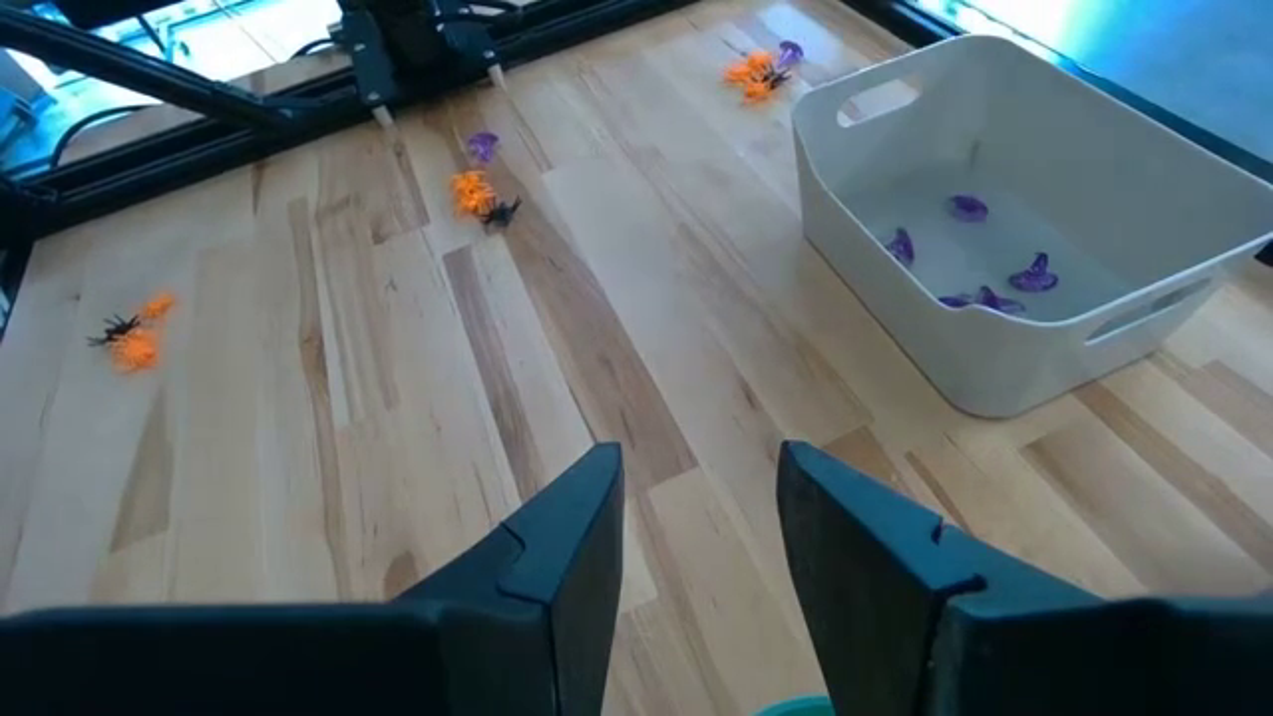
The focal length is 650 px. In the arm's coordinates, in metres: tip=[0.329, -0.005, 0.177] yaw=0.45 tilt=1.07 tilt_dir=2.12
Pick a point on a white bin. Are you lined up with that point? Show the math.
White bin: at (1106, 195)
Going straight down, the gripper lands at: (760, 710)
Offset right in the image ≈ 0.206 m
Offset up in the image ≈ 0.225 m
Image right, in the arm's axes = (cos(yaw), sin(yaw)) = (cos(0.45), sin(0.45)) = (0.900, 0.435)
Image up, in the arm's axes = (-sin(yaw), cos(yaw)) = (-0.435, 0.900)
Move = offset right * image right + offset up * image up = 0.206 * (0.900, 0.435) + 0.225 * (-0.435, 0.900) = (0.088, 0.292) m
Target = tip + move = (0.329, -0.005) + (0.088, 0.292) = (0.417, 0.287) m
Length of the move = sqrt(0.088^2 + 0.292^2) = 0.305 m
Lined up (within 0.02 m)? 0.305 >= 0.02, so no
